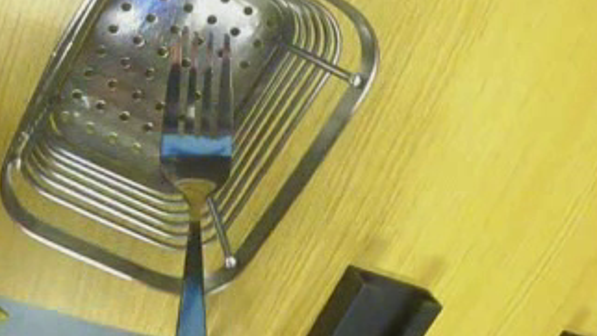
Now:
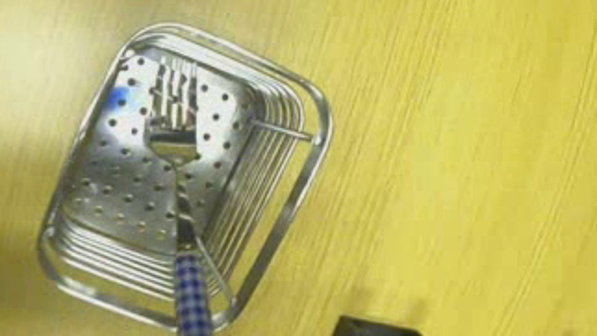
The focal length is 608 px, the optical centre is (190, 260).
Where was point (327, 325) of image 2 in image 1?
[332, 274]
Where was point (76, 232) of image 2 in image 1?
[62, 152]
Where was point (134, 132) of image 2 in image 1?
[137, 42]
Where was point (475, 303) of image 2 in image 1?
[493, 268]
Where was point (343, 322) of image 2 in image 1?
[351, 272]
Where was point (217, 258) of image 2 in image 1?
[222, 194]
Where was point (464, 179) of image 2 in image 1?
[504, 133]
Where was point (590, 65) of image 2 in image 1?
out of view
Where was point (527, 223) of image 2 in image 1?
[562, 190]
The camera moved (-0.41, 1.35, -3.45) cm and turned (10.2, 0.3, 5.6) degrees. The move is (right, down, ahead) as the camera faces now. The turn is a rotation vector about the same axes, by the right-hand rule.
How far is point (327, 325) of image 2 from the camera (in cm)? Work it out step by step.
Same point in image 1: (332, 274)
Lens distortion: too large to triangulate
Depth ≈ 33.7 cm
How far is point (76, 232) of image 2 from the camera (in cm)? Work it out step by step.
Same point in image 1: (62, 152)
Lens distortion: too large to triangulate
Depth ≈ 28.8 cm
